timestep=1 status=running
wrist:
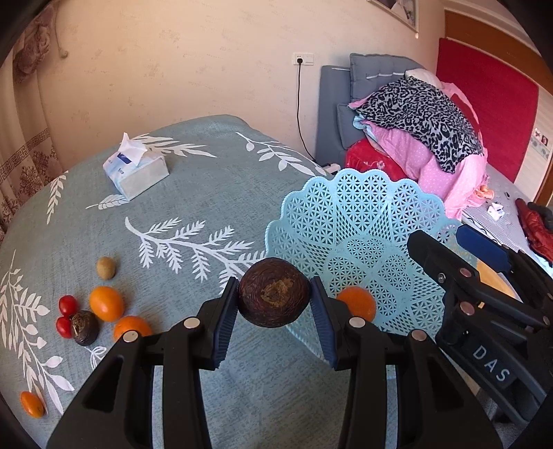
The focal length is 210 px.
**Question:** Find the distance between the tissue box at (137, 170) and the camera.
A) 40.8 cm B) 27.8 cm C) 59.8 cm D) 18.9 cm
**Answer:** B

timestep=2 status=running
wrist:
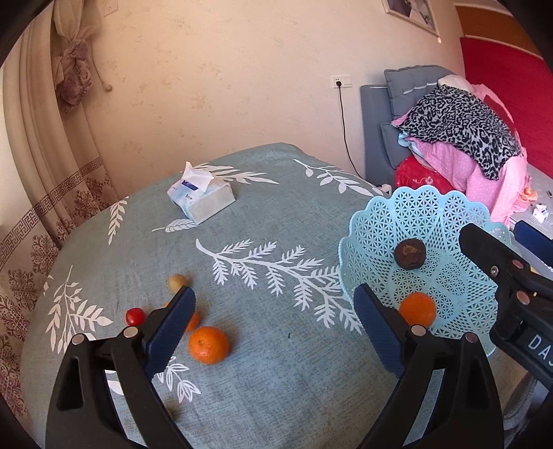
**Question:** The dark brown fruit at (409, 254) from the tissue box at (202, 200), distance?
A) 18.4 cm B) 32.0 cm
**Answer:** B

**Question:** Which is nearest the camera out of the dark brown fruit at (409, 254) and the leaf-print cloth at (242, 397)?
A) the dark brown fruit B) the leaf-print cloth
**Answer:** B

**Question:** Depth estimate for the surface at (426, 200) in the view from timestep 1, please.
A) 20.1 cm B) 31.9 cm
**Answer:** A

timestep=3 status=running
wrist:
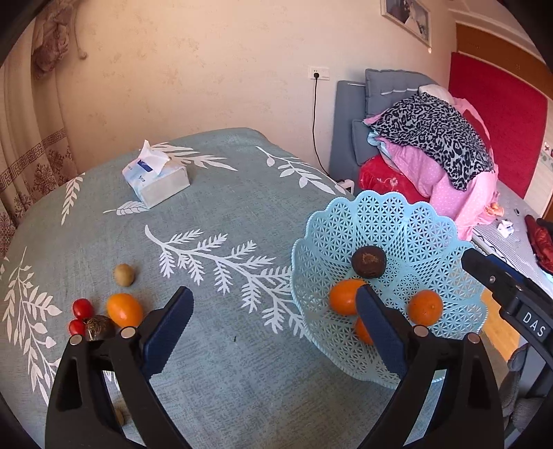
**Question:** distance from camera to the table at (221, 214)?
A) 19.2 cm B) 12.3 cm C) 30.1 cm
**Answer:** C

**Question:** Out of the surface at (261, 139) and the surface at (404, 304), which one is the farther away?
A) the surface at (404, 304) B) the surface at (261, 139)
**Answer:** B

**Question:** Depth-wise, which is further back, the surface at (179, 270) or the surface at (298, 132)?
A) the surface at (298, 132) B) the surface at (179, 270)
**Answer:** A

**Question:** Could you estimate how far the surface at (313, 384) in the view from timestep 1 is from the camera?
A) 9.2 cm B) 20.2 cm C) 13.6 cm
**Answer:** C

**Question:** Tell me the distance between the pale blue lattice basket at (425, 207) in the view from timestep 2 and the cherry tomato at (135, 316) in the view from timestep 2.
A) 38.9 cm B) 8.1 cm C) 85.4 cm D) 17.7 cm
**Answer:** A

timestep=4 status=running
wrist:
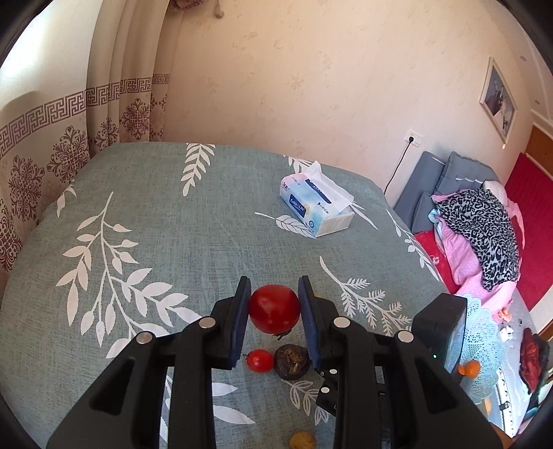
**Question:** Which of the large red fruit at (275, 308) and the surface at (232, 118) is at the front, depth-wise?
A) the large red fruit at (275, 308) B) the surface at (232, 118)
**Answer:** A

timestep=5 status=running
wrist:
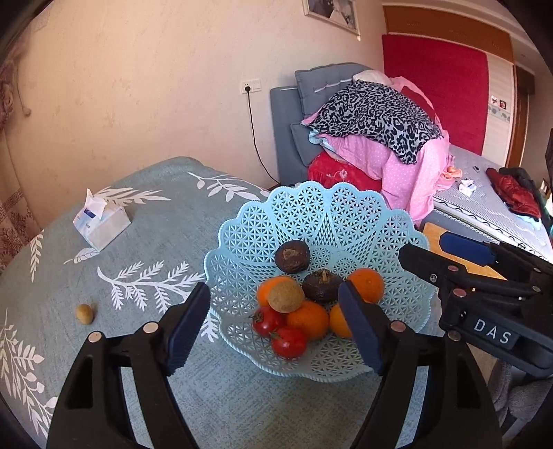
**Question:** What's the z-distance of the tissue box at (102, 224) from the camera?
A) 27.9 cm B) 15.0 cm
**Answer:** A

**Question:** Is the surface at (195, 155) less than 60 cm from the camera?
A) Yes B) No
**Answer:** B

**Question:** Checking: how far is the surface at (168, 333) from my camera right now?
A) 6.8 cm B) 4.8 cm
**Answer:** A

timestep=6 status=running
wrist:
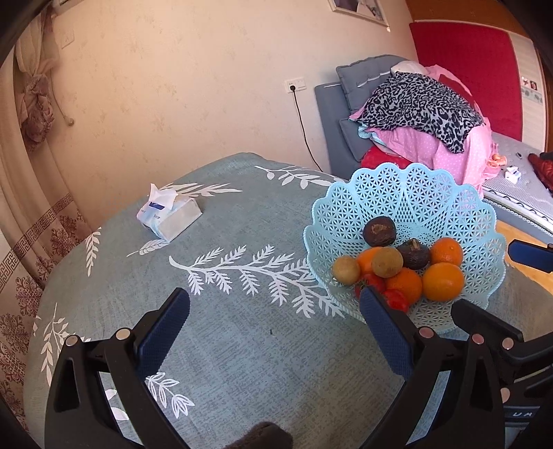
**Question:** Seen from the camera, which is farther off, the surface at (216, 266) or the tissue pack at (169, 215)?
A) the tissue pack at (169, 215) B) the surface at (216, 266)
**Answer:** A

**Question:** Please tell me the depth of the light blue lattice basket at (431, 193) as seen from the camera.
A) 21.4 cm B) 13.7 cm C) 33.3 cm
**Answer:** A

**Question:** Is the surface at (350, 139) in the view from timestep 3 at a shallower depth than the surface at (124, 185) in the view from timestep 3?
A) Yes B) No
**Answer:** B

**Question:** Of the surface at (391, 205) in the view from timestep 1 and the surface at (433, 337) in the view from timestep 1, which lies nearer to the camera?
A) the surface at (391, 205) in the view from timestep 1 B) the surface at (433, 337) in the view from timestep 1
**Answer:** B

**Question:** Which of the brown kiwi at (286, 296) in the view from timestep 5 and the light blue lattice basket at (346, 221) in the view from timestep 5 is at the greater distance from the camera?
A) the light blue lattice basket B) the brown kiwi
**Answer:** A

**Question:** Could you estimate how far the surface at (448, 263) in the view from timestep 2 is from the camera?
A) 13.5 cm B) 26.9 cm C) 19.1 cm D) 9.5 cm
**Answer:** C

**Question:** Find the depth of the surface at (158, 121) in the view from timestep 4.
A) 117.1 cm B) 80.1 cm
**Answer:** B

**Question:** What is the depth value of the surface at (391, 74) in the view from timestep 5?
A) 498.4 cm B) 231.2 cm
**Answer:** B

